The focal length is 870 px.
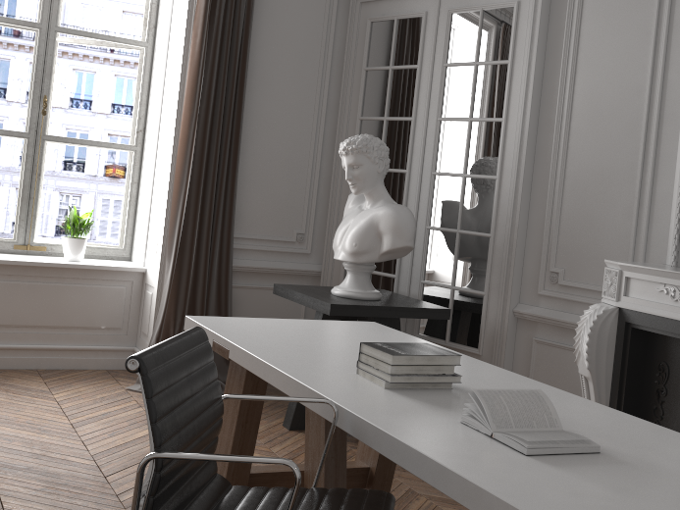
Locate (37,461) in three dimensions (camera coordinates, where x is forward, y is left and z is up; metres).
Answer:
(3.89, 1.33, -0.91)

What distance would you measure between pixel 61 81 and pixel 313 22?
3.70 meters

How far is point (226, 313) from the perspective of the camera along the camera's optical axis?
18.4 ft

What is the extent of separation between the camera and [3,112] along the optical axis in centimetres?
829

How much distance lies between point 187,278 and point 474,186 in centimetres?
186

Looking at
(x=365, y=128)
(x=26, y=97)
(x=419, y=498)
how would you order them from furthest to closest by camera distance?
(x=26, y=97)
(x=365, y=128)
(x=419, y=498)

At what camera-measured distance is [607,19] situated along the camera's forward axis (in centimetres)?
451

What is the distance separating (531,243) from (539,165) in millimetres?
438

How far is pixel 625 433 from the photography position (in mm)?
2398

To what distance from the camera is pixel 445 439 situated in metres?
2.14

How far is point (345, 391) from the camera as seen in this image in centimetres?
253

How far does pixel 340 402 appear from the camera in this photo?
2.39m

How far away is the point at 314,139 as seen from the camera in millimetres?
5922

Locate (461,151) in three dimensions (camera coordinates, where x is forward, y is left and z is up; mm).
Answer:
(5136, -724, 617)

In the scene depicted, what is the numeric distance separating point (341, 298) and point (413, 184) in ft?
3.37

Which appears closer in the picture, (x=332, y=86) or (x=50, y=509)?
(x=50, y=509)

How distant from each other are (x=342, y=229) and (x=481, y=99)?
1129 millimetres

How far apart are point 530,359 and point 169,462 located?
3242 mm

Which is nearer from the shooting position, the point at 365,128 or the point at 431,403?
the point at 431,403

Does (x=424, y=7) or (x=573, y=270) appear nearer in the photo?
(x=573, y=270)

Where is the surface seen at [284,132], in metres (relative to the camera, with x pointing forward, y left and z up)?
(5.82, 0.38, 0.83)

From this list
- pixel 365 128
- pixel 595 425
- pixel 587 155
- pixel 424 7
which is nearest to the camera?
pixel 595 425

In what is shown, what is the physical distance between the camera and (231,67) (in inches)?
216
